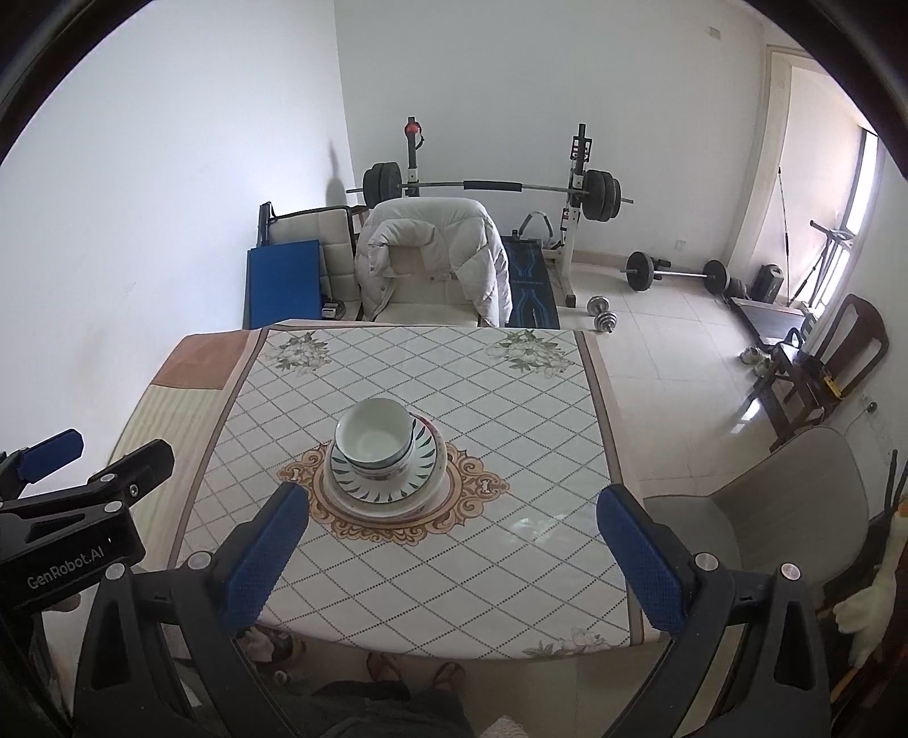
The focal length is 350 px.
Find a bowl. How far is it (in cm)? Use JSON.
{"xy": [373, 434], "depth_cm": 54.8}
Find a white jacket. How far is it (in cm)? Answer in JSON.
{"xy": [455, 234], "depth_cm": 115.9}
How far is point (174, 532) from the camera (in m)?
0.479
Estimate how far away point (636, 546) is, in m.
0.086
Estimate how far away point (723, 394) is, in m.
1.559
